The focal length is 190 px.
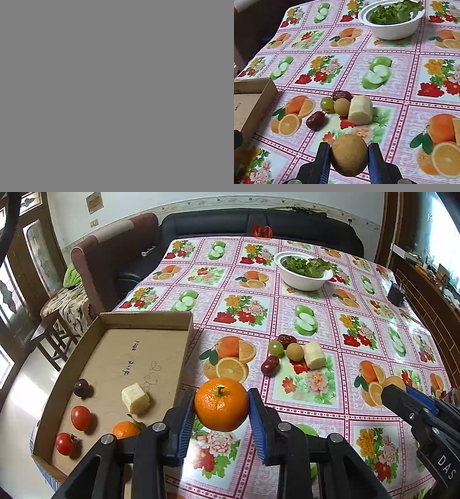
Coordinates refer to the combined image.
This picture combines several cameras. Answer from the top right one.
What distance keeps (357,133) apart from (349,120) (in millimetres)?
21

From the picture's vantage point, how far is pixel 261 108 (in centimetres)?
32.3

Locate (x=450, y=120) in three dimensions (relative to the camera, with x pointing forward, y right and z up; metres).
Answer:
(0.222, 0.137, -0.037)

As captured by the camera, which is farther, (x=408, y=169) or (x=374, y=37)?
(x=374, y=37)

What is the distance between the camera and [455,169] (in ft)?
0.57

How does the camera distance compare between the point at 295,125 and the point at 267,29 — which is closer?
the point at 295,125

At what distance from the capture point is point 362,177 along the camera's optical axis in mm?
204

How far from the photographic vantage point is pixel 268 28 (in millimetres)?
1507

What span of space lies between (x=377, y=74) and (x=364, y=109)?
101mm

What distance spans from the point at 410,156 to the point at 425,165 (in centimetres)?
2.2

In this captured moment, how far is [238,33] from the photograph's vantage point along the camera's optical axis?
1252 millimetres

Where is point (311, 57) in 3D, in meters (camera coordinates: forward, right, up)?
(0.440, -0.084, 0.083)

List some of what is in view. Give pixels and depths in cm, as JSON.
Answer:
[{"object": "brown round fruit", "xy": [350, 154], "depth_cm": 10.4}]

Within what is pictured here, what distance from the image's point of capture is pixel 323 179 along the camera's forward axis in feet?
0.27

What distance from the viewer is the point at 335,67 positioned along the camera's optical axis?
0.38m

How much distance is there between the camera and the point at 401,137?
22.9 cm

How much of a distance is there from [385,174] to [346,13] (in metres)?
0.52

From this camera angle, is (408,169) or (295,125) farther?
(295,125)
